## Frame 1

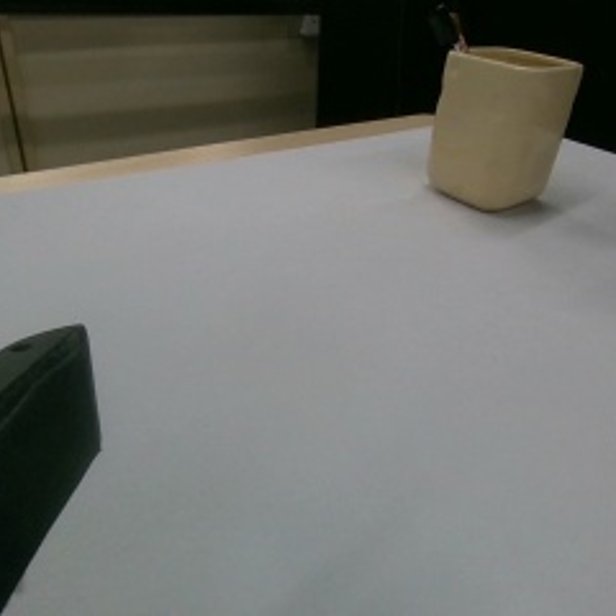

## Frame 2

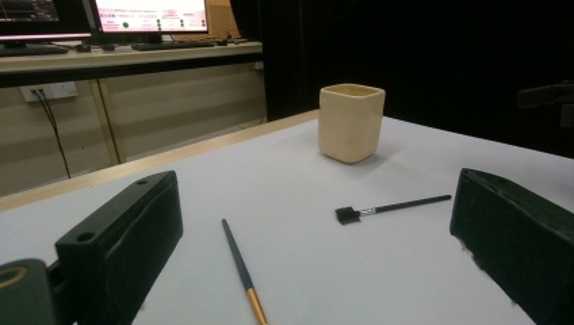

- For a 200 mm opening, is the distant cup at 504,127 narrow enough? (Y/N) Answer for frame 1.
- Y.
